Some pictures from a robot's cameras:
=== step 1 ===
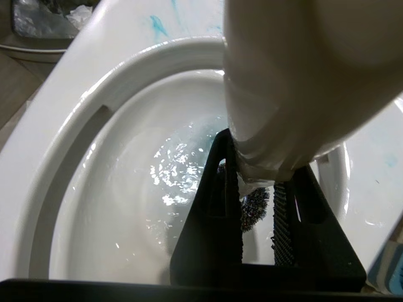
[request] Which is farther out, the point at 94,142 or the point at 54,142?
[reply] The point at 94,142.
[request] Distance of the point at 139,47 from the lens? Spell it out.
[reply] Twenty-nine centimetres.
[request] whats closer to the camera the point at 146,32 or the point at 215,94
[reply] The point at 146,32.
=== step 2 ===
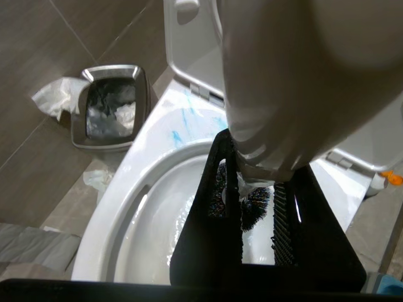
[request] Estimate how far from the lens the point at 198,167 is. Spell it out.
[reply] Fifty-five centimetres.
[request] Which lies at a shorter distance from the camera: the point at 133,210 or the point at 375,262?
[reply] The point at 133,210.
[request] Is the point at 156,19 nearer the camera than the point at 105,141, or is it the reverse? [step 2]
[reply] The point at 105,141.
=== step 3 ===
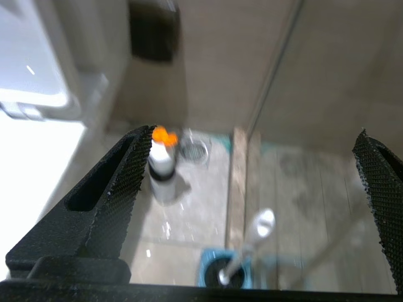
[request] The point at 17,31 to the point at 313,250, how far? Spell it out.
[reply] Seventy-four centimetres.
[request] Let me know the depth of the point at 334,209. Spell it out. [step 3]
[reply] Seventy-six centimetres.
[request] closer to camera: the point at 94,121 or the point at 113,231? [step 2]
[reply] The point at 113,231.
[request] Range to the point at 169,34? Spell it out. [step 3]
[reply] Fifty-seven centimetres.
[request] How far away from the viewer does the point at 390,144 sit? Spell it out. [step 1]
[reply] Twenty-seven centimetres.
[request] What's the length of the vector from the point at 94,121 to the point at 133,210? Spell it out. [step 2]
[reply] Twenty-nine centimetres.
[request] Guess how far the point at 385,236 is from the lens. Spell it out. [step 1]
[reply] Twenty-six centimetres.
